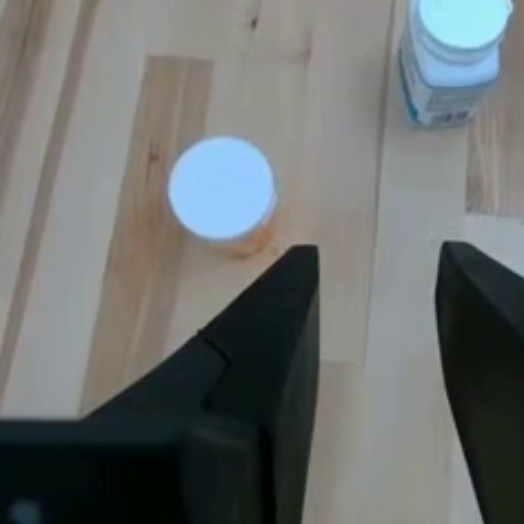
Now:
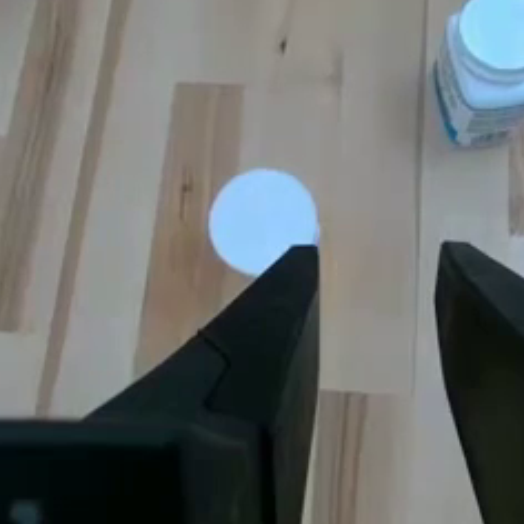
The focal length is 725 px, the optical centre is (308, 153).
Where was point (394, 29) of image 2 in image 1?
[362, 10]
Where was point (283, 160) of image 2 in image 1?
[245, 130]
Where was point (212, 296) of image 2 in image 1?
[172, 259]
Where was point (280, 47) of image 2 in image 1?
[251, 24]
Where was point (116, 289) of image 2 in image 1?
[80, 253]
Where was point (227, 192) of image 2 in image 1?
[187, 157]
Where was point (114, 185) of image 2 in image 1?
[82, 152]
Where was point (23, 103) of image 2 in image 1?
out of view
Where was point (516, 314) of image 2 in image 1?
on the gripper
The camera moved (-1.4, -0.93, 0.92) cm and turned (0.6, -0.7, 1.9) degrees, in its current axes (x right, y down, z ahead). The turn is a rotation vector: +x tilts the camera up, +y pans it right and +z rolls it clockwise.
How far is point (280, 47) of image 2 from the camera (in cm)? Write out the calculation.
In image 1: (251, 24)
Lens distortion: small
With the camera's turn undone = (251, 24) rotated by (-0.6, 0.7, -1.9) degrees = (256, 34)
Shift in x = 256 - 280 = -24 px
Pixels from centre = 256 - 308 = -52 px
Depth = (focal length * move right - pixels from centre * move ahead) / shift = (725 * (-1.4) - (-52) * 0.92) / (-24) = (-1015 - (-47.84)) / (-24) = -967.16 / (-24) = 40.3 cm
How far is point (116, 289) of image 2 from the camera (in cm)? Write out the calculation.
In image 1: (80, 253)
Lens distortion: small
With the camera's turn undone = (80, 253) rotated by (-0.6, 0.7, -1.9) degrees = (93, 268)
Shift in x = 93 - 116 = -23 px
Pixels from centre = 93 - 308 = -215 px
Depth = (focal length * move right - pixels from centre * move ahead) / shift = (725 * (-1.4) - (-215) * 0.92) / (-23) = (-1015 - (-197.8)) / (-23) = -817.2 / (-23) = 35.5 cm
